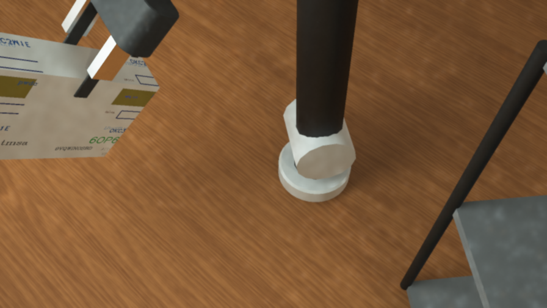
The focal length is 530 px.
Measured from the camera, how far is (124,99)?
707 millimetres

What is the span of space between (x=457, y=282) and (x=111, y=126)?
57.3 centimetres

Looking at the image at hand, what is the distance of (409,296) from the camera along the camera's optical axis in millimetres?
812

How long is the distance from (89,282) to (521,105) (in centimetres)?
67.0

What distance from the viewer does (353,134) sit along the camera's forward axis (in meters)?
1.000

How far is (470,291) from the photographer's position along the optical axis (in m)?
0.810

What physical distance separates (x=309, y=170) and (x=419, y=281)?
0.242m

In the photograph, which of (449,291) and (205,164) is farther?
(205,164)

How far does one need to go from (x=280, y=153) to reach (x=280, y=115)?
0.115 meters

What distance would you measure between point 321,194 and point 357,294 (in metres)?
0.174

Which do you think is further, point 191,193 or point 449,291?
point 191,193

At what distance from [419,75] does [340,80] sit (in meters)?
0.444

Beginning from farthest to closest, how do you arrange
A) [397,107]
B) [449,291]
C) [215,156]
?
[397,107]
[215,156]
[449,291]

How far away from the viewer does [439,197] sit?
924mm

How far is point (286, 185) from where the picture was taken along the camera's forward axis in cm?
91.3

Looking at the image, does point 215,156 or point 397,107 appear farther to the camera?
point 397,107

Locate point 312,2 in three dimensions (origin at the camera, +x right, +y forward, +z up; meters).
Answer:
(0.044, 0.598, 0.172)

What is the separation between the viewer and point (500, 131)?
1.610 feet

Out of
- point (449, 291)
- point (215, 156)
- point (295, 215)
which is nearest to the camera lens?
point (449, 291)

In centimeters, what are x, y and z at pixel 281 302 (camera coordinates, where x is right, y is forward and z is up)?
(1.3, 81.1, -22.9)

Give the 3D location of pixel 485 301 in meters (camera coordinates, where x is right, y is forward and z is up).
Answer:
(0.224, 0.554, -0.156)

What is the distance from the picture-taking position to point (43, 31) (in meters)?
1.150

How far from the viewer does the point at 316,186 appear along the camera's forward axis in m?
0.892
